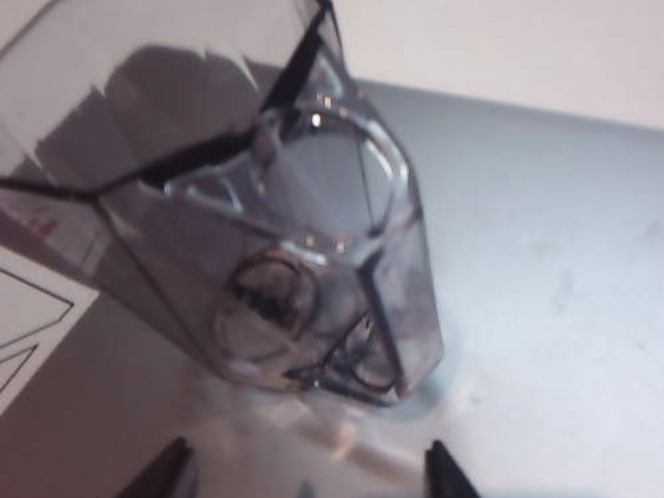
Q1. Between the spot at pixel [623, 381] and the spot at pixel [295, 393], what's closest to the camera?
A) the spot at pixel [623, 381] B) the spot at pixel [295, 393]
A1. A

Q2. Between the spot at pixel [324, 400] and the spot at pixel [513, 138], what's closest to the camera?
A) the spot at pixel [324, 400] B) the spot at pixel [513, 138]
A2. A

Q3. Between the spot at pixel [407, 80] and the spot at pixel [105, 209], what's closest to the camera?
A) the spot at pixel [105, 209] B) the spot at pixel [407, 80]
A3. A

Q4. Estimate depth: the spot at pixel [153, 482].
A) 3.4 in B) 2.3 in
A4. A

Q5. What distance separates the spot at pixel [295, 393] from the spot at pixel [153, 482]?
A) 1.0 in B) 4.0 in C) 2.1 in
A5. B

